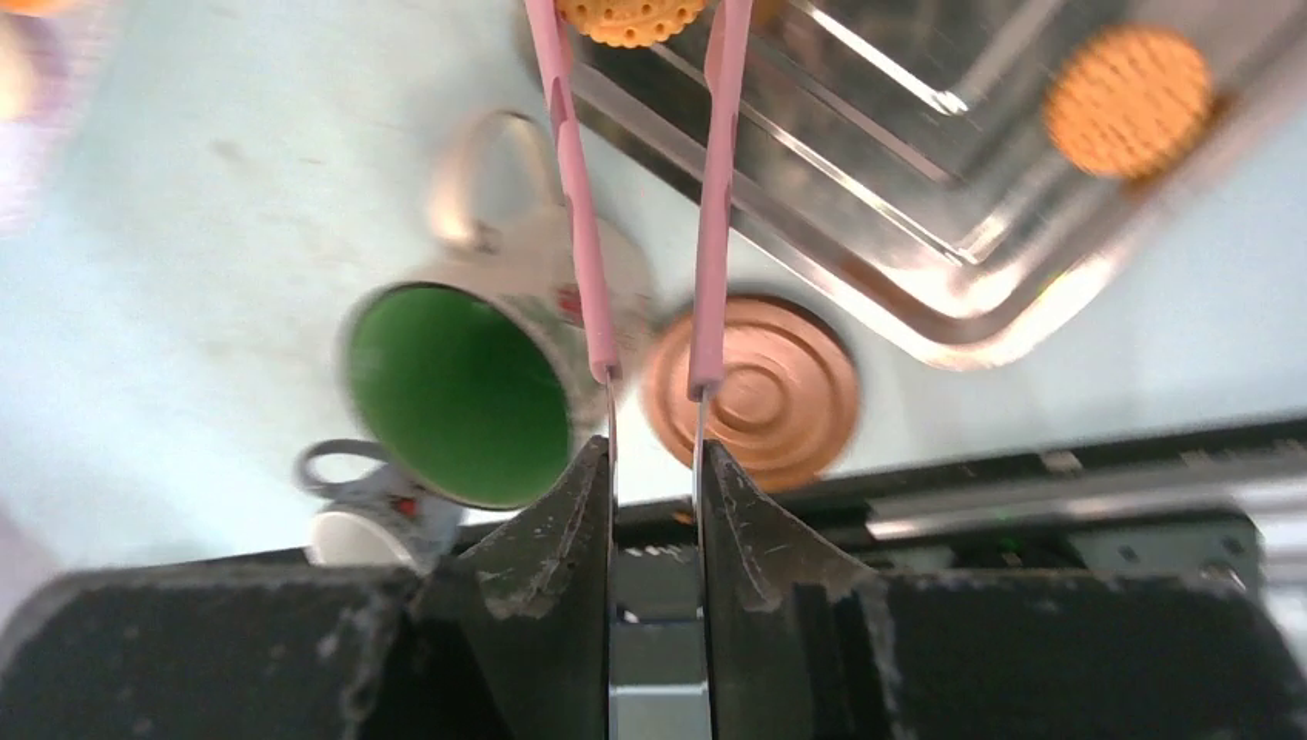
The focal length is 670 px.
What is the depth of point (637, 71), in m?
0.28
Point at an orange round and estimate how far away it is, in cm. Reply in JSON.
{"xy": [1127, 108], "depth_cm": 23.0}
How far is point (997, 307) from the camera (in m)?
0.29
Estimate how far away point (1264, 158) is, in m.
0.24
